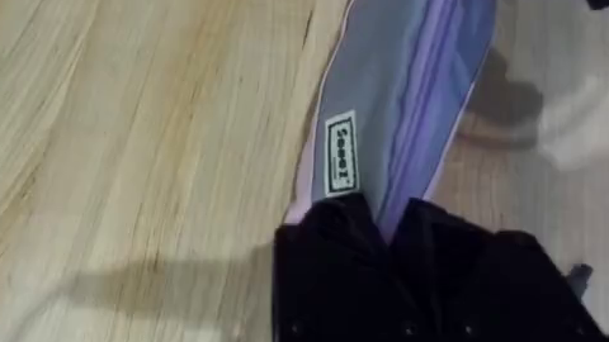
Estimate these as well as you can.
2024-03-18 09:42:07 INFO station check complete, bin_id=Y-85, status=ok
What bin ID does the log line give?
Y-85
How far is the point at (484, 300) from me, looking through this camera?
about 117 mm
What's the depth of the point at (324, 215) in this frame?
about 158 mm
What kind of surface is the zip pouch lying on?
A light wood-grain surface
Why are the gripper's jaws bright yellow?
The gripper's jaws aren't yellow; they are black.
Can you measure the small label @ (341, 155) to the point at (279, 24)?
about 152 mm
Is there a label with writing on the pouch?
Yes, there is
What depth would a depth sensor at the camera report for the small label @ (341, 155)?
about 185 mm
